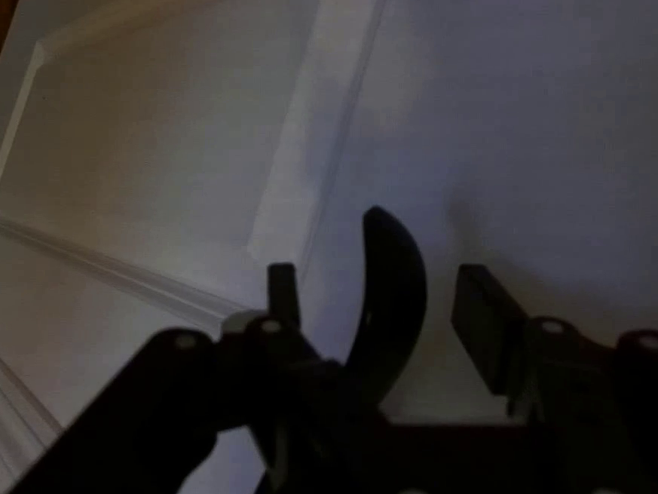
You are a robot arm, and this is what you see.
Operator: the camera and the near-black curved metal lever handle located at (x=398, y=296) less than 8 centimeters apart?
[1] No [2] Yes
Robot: [1]
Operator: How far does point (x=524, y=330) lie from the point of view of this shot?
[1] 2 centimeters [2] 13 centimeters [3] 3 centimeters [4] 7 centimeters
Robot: [2]
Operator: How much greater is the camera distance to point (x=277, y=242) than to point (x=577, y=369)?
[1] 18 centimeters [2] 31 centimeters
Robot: [1]
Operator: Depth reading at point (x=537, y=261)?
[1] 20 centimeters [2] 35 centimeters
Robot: [1]
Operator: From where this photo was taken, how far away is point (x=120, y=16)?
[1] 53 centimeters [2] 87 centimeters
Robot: [1]
